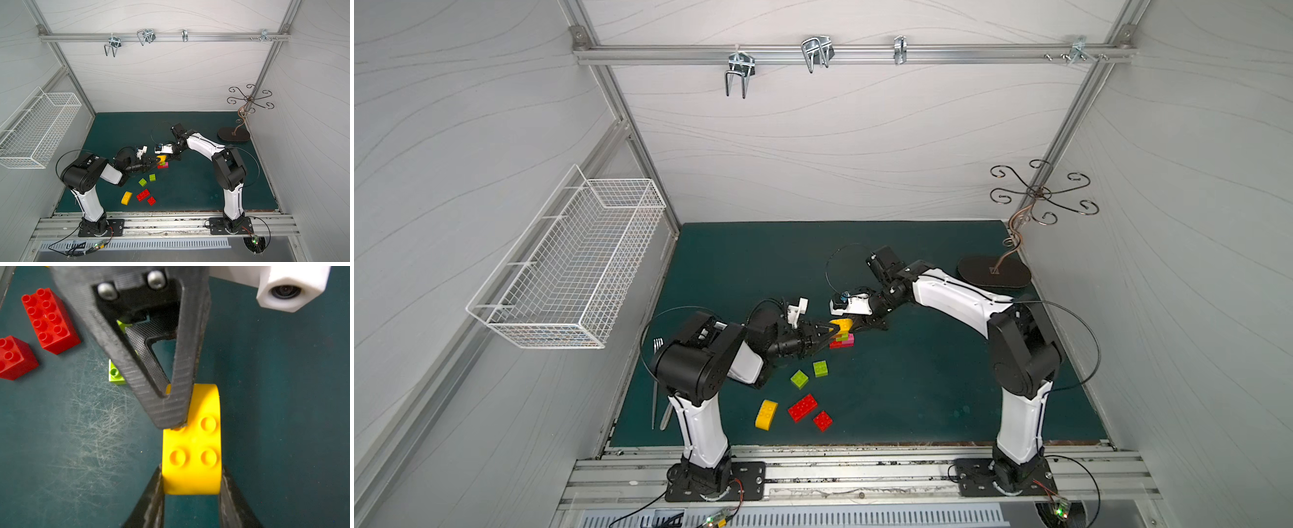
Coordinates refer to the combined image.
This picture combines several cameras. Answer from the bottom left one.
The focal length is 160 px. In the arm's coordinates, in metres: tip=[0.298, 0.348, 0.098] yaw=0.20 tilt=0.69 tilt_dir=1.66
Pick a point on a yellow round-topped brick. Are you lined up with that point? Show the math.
Yellow round-topped brick: pixel (193, 449)
Spot straight below the gripper: (186, 475)
Gap right in the image ≈ 0.002 m
Gap up in the image ≈ 0.016 m
Image right, in the arm's axes = (cos(yaw), sin(yaw)) = (cos(0.20), sin(0.20)) = (0.980, 0.199)
Image up, in the arm's axes = (-sin(yaw), cos(yaw)) = (-0.199, 0.980)
Move = gap right * image right + gap up * image up = 0.002 * (0.980, 0.199) + 0.016 * (-0.199, 0.980) = (-0.001, 0.016) m
Target = tip + move = (0.298, 0.348) + (-0.001, 0.016) = (0.297, 0.364) m
Distance to move = sqrt((-0.001)^2 + 0.016^2) = 0.016 m
Lined up (within 0.02 m)? 0.016 < 0.02, so yes
